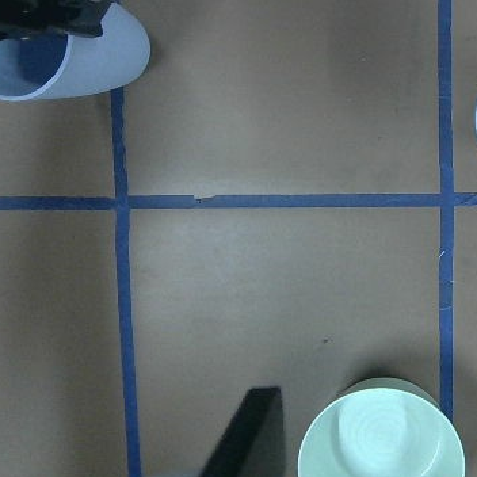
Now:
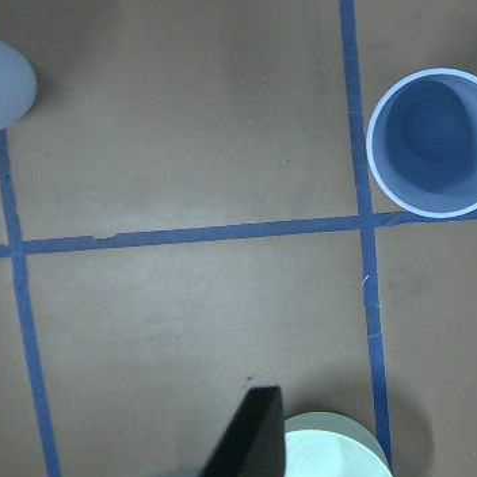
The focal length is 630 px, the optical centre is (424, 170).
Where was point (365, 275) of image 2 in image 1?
[441, 251]
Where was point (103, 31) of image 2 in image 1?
[222, 8]
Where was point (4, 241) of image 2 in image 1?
[112, 195]
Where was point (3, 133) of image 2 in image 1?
[120, 91]
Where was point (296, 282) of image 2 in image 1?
[376, 252]
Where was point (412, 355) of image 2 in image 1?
out of view
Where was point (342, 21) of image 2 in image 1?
[439, 13]
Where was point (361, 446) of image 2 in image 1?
[430, 407]
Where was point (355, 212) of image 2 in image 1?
[437, 190]
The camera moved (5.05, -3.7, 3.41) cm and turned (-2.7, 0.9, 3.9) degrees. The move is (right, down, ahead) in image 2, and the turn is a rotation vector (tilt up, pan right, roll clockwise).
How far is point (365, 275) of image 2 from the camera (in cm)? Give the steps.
In image 1: (441, 251)
Lens distortion: small
Corrected for the turn = (441, 251) rotated by (2.7, -0.9, -3.9) degrees = (435, 220)
Shift in x = 435 - 365 = 70 px
Pixels from centre = 435 - 424 = 11 px
Depth = (focal length * move right - pixels from centre * move ahead) / shift = (630 * 5.05 - 11 * 3.41) / 70 = (3181.5 - 37.51) / 70 = 3143.99 / 70 = 44.9 cm
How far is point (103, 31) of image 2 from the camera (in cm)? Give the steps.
In image 1: (222, 8)
Lens distortion: small
Corrected for the turn = (222, 8) rotated by (2.7, -0.9, -3.9) degrees = (197, -10)
Shift in x = 197 - 103 = 94 px
Pixels from centre = 197 - 424 = -227 px
Depth = (focal length * move right - pixels from centre * move ahead) / shift = (630 * 5.05 - (-227) * 3.41) / 94 = (3181.5 - (-774.07)) / 94 = 3955.57 / 94 = 42.1 cm
